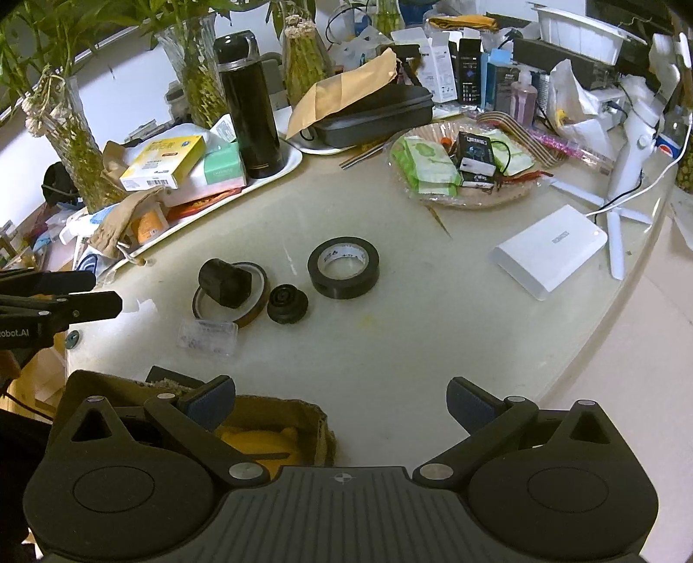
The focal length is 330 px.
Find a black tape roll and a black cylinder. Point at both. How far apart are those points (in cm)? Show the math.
Black tape roll: pixel (342, 247), depth: about 34.9 cm
Black cylinder: pixel (237, 51), depth: about 32.3 cm
Offset in the image plane: about 31.1 cm
Depth offset = 34.9 - 32.3 = 2.6 cm
Straight-line distance = sqrt(offset in the image plane^2 + depth offset^2) = sqrt(31.1^2 + 2.6^2) = 31.2 cm
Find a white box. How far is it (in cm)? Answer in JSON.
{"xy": [540, 257], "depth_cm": 29.6}
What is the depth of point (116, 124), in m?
0.742
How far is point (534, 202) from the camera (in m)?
0.382
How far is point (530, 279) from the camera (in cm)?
28.9
